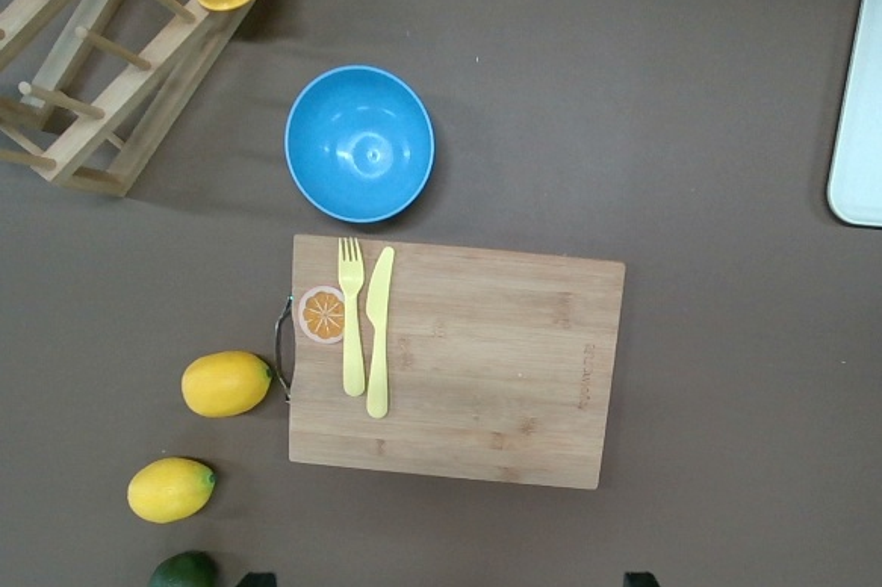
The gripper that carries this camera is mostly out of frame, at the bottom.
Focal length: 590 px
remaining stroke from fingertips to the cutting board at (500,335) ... 17.0 inches
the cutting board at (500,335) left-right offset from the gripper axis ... right: 0.8 inches
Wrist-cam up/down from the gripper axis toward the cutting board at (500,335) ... up
